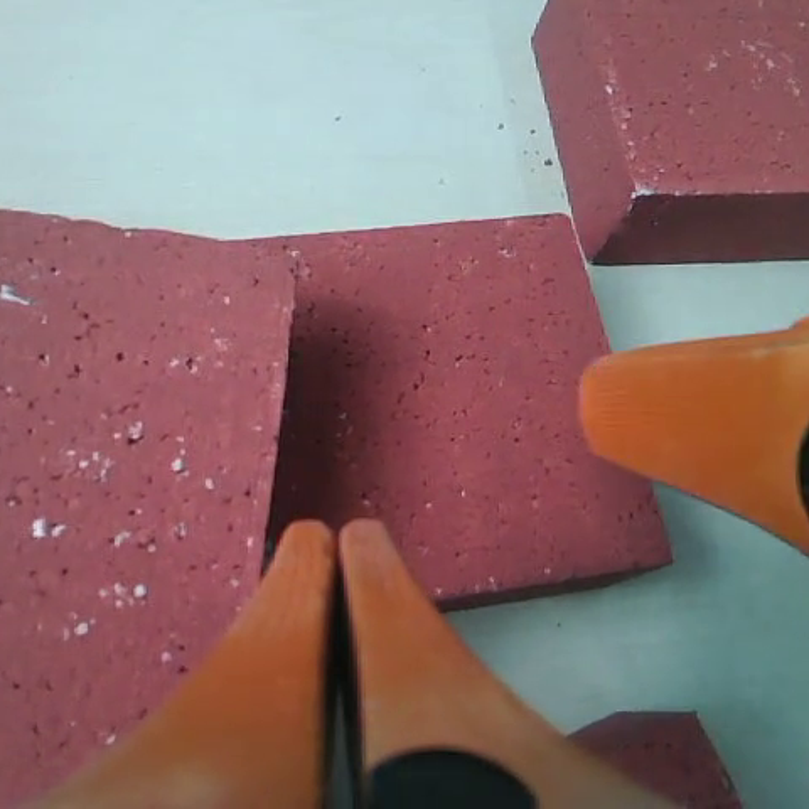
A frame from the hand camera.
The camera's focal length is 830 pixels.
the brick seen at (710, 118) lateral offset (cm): right 14
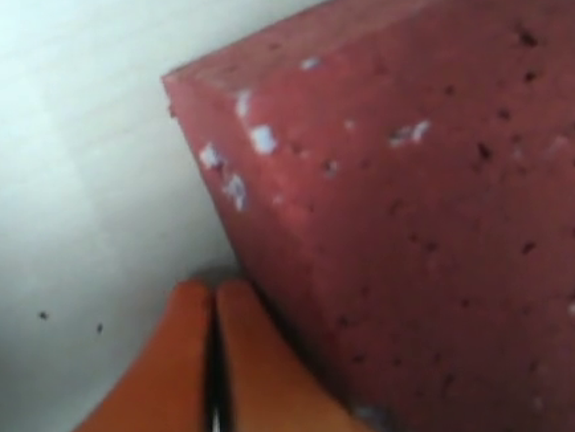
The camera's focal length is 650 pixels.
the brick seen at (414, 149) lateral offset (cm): right 2
